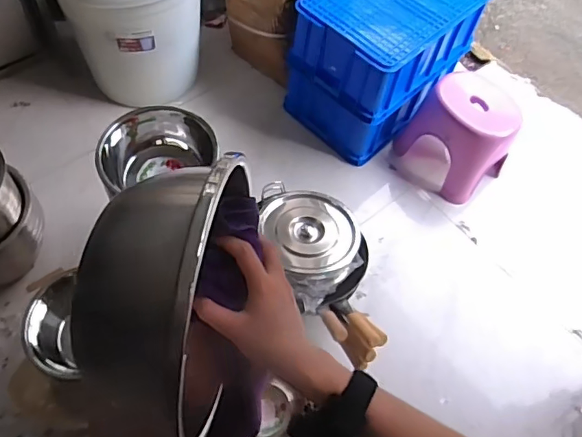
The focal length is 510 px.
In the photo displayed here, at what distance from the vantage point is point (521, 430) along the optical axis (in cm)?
150.3

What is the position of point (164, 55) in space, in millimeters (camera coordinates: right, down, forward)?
(-427, -552, 1681)

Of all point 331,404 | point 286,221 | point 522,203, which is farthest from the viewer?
point 522,203

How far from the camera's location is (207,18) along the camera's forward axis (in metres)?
2.152

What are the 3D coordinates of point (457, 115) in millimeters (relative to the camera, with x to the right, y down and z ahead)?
(544, -337, 1657)

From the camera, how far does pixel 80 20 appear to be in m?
1.571

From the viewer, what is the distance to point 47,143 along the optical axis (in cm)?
188.7

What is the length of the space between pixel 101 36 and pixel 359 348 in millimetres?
1219

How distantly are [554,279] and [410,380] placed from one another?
2.121 feet

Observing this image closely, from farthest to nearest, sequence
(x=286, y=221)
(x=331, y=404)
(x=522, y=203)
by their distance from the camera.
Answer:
1. (x=522, y=203)
2. (x=286, y=221)
3. (x=331, y=404)

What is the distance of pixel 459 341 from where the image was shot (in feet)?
5.298

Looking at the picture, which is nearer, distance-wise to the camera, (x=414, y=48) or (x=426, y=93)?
(x=414, y=48)

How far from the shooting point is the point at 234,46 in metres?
2.057

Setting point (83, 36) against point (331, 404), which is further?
point (83, 36)

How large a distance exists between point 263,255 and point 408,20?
1308mm

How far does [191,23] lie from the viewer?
1695mm

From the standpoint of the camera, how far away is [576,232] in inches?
72.37

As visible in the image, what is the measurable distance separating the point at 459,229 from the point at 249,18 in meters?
1.051

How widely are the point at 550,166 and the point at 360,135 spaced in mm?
736

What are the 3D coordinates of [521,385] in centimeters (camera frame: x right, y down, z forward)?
(68.4, 49.1, 156.1)

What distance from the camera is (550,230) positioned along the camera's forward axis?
5.956 feet

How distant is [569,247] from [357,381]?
1.620 metres

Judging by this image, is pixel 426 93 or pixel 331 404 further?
pixel 426 93
